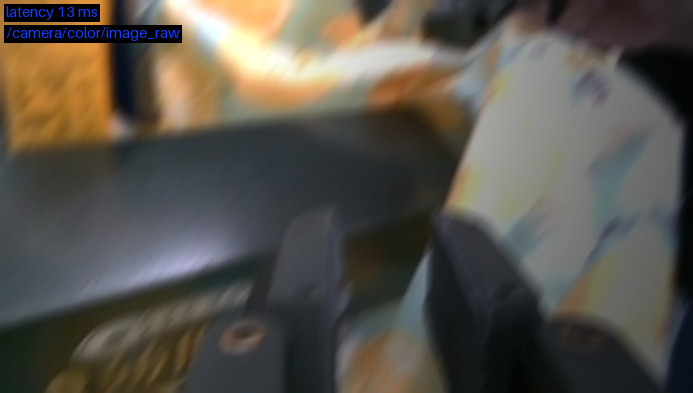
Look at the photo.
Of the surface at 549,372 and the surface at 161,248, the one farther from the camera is the surface at 161,248.
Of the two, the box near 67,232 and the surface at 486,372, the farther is the box near 67,232.
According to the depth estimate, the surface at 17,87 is 5 inches from the camera.
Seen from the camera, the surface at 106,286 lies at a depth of 5 inches.
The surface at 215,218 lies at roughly 5 inches from the camera.
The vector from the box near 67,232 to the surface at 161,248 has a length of 1 inch.
